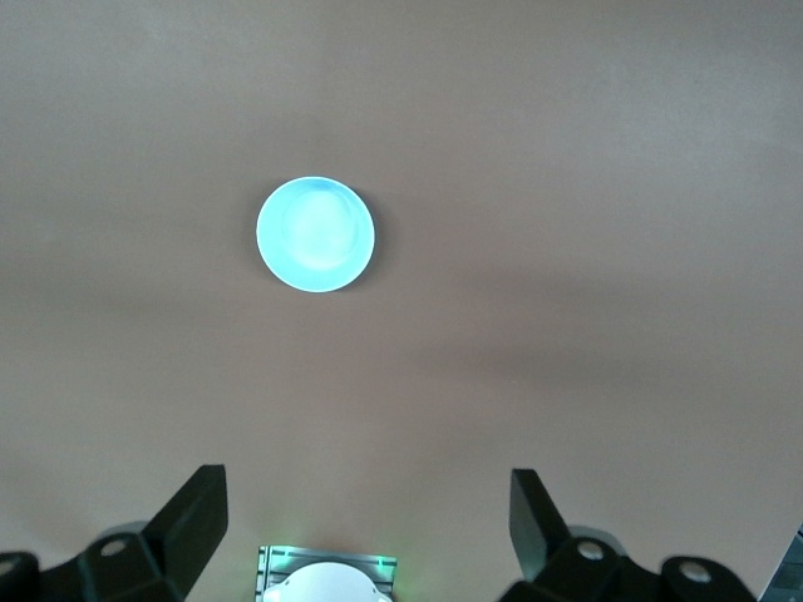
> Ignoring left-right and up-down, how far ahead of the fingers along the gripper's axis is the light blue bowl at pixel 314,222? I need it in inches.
15.2 inches
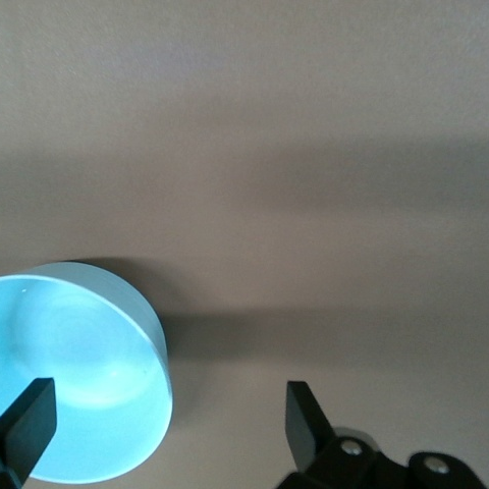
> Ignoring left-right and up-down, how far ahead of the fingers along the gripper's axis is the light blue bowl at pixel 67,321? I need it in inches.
2.3 inches
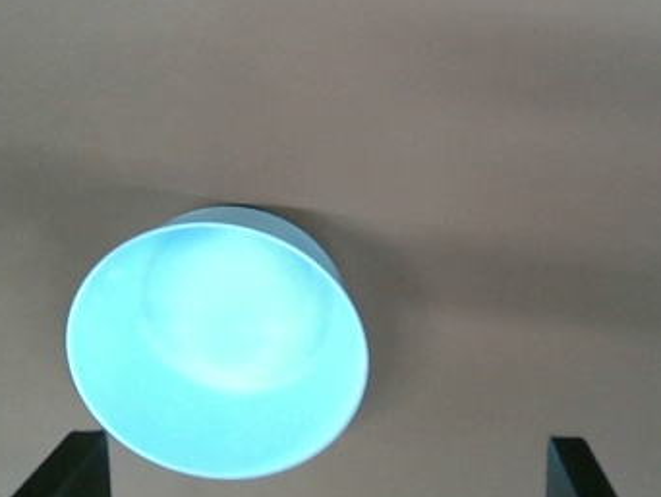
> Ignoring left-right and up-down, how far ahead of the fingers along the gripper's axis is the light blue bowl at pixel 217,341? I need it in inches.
7.0 inches
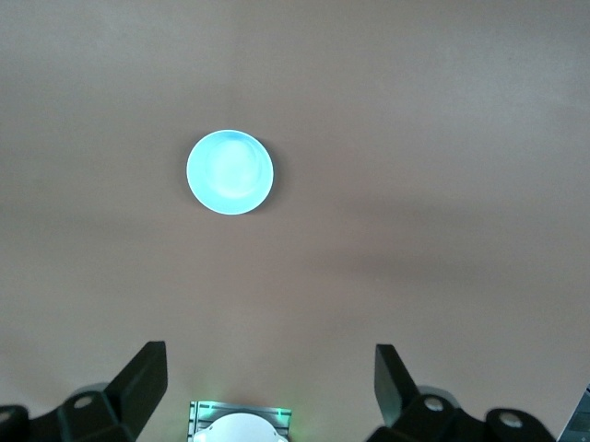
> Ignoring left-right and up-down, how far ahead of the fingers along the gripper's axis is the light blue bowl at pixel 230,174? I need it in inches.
15.3 inches
